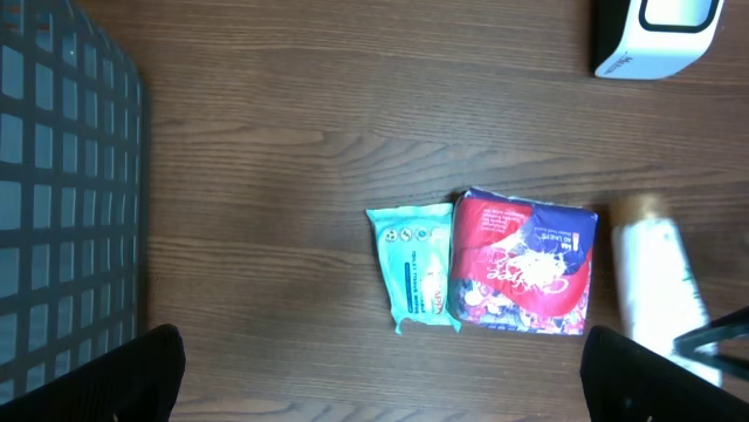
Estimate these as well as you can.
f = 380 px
Tell me if the green packet located at <412, 227> is further right than the fingers.
Yep.
In this image, is the grid located at <74, 97> less than 0.51 m from the tips of the fingers?
Yep.
how far do I still have to push forward to be even with the green packet located at <412, 227>
0.262 m.
